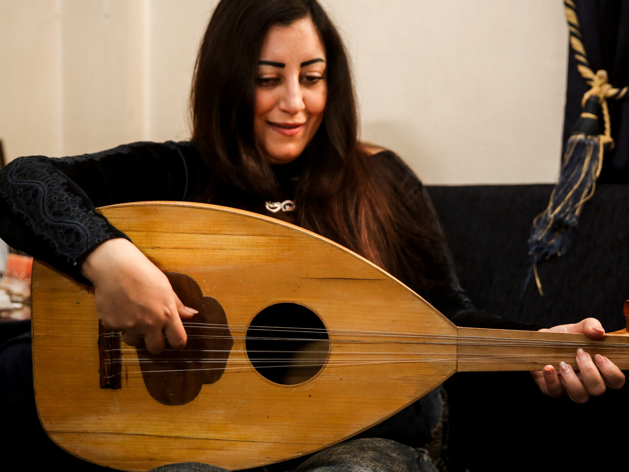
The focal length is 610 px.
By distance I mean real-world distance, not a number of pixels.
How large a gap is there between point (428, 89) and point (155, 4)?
1.13 meters

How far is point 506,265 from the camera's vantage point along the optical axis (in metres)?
1.47

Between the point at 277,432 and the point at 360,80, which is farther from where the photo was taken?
the point at 360,80

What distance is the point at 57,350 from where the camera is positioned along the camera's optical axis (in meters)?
1.11

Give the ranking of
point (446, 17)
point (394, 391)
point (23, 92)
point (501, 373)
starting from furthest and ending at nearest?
point (23, 92) → point (446, 17) → point (501, 373) → point (394, 391)

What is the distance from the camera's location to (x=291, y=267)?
41.6 inches

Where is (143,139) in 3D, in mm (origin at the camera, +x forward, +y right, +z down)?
(2299, -637, -362)

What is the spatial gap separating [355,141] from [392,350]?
521 mm

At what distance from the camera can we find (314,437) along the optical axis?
1047mm

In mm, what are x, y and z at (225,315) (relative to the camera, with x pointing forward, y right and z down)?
(1060, -151, 136)

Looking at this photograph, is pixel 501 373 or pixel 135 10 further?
pixel 135 10

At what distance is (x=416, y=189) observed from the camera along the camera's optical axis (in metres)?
1.38

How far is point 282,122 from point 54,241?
0.51 meters

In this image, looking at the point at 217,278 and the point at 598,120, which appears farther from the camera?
the point at 598,120

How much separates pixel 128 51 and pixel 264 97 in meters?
1.19

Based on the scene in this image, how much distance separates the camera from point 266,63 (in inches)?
49.1

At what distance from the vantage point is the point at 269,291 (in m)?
1.06

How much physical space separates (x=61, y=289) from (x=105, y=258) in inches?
6.9

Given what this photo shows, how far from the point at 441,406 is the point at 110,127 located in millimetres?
1627

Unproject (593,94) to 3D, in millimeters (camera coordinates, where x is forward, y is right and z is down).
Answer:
(1450, 677, -343)

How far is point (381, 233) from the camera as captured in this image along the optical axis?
4.12ft

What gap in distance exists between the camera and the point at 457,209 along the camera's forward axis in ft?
5.18

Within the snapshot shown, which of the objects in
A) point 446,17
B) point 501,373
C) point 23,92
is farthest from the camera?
point 23,92
